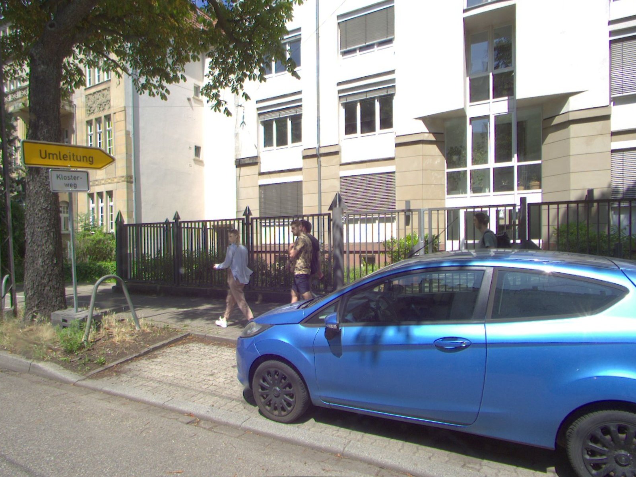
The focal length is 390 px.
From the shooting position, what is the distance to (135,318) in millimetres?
7295

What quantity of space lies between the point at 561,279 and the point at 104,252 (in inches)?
862

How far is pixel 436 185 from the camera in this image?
13643 millimetres

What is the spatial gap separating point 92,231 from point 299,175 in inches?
496

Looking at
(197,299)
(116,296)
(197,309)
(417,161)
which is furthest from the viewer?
(417,161)

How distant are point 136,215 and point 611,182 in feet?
67.0

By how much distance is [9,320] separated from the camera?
21.6 feet

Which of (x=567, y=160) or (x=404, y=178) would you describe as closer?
(x=567, y=160)

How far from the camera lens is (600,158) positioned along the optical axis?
37.4ft

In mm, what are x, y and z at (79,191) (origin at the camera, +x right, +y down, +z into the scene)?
(-3820, -728, 6113)

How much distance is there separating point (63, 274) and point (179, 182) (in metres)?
18.0

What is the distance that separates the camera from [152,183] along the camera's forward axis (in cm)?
2197

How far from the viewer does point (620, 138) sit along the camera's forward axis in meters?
11.2

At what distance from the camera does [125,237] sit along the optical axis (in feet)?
39.2

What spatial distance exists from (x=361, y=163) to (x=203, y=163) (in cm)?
1464

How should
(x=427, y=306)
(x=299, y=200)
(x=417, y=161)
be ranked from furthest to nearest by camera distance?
1. (x=299, y=200)
2. (x=417, y=161)
3. (x=427, y=306)

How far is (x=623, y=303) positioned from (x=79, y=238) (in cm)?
2217

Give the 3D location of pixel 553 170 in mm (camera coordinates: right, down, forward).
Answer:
(7117, -1975, 12167)

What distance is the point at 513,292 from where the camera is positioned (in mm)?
2891

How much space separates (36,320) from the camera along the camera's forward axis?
636 centimetres

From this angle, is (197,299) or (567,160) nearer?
(197,299)

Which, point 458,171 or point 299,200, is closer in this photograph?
point 458,171

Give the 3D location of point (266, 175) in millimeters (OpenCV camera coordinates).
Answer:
(-2182, -2558, 16462)
